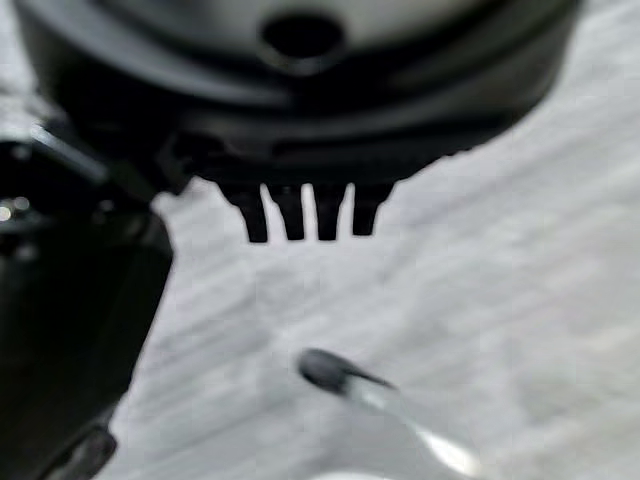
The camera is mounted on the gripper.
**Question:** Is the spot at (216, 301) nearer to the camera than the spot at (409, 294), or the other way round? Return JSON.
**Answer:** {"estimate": "spot at (409, 294)"}

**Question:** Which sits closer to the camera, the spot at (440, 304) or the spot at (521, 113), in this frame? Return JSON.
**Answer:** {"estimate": "spot at (521, 113)"}

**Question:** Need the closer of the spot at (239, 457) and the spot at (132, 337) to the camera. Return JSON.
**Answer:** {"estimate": "spot at (132, 337)"}

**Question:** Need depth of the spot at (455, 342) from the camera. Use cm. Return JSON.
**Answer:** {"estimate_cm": 55.3}

